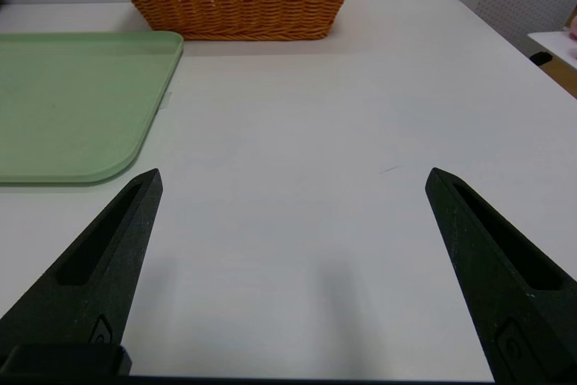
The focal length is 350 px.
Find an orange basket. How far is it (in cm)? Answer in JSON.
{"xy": [202, 19], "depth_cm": 41.7}
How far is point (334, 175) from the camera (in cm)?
26.3
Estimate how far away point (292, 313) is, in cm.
18.8
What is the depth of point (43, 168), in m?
0.273
